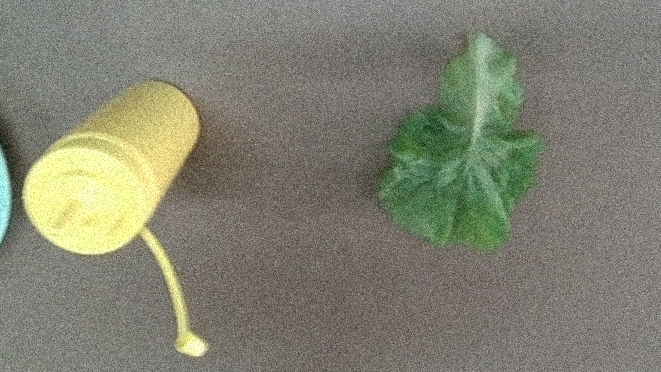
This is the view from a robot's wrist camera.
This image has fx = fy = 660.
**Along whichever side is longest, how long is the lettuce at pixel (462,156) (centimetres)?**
15.7

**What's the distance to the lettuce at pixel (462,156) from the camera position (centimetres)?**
49.7

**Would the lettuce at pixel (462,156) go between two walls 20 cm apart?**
Yes

